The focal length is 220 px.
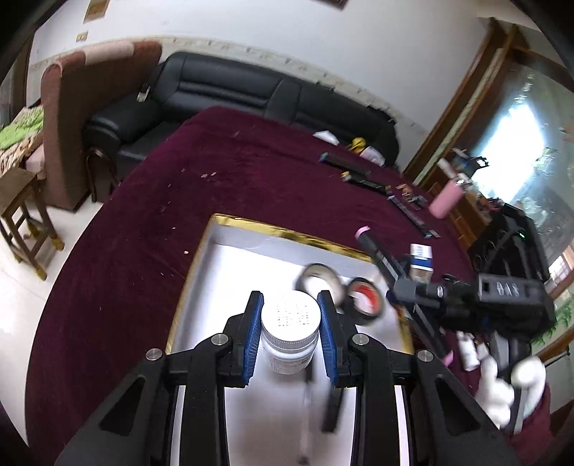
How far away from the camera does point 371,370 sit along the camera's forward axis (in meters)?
0.057

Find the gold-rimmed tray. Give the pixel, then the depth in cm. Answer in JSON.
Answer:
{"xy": [193, 274], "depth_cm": 16.6}

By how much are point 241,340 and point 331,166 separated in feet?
1.612

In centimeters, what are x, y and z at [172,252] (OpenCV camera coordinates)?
(-11.7, 1.0, 20.4)

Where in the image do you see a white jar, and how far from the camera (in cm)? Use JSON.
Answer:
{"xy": [290, 332], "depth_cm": 9.3}

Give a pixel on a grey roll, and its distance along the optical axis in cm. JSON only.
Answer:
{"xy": [318, 278], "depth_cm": 24.7}

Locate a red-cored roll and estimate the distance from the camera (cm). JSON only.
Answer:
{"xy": [363, 300], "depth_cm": 24.1}

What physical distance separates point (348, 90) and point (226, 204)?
5.229 feet

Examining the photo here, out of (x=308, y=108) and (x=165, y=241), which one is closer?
(x=165, y=241)

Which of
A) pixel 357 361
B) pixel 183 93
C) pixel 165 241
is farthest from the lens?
pixel 183 93

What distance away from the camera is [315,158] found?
1.604 feet

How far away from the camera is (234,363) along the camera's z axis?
0.213 ft

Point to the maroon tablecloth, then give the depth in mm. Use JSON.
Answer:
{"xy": [251, 172], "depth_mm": 353}

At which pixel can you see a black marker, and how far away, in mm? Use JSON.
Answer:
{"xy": [377, 251], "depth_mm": 176}

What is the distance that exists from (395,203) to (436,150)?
1.356 m

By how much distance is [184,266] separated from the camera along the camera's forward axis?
200 millimetres

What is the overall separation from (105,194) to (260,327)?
4.359 feet

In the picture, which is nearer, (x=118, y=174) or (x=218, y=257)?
(x=218, y=257)

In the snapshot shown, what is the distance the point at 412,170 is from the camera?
152.6 centimetres

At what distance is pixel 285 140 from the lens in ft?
1.615

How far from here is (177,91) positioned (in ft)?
3.301

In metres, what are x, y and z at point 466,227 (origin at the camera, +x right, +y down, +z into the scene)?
(1.011, -0.083, 0.929)

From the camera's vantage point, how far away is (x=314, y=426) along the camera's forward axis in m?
0.140
